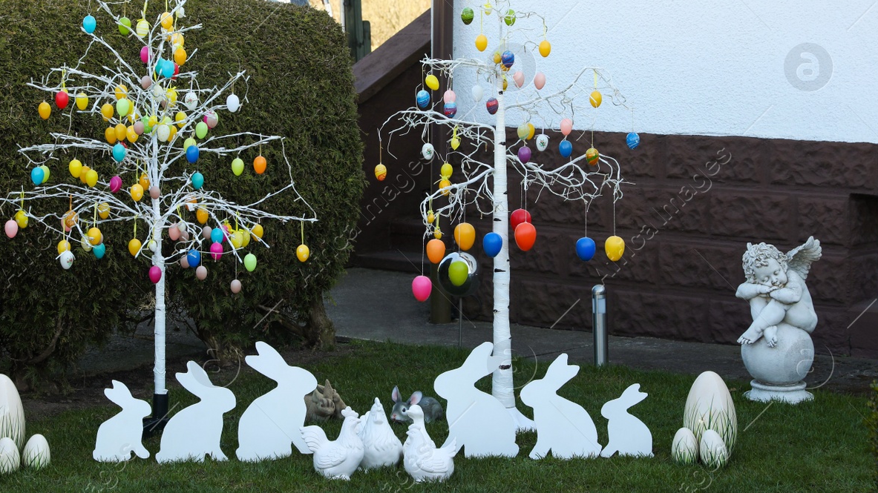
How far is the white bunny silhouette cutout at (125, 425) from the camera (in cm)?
492.2
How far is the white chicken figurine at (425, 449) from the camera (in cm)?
459.4
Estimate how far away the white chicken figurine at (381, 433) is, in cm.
473.0
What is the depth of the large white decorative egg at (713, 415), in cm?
489.1
